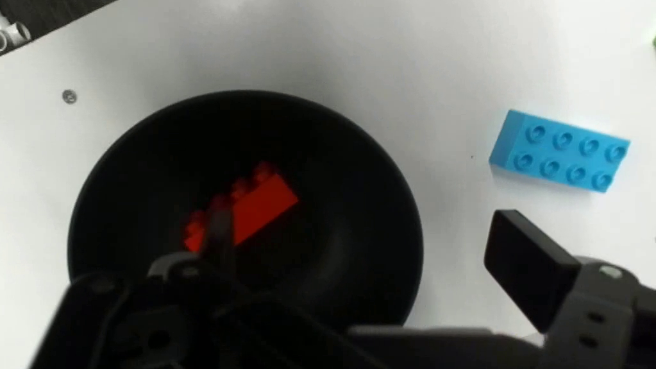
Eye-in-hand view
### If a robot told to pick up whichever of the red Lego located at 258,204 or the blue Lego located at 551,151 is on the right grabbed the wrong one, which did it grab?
the red Lego

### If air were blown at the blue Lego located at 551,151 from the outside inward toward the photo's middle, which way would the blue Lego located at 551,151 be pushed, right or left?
left

